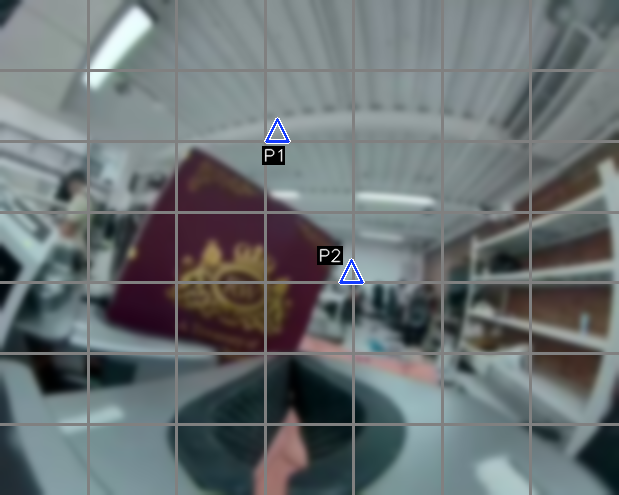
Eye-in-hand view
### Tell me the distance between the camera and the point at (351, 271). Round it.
18 feet.

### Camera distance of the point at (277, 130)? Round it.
7 feet.

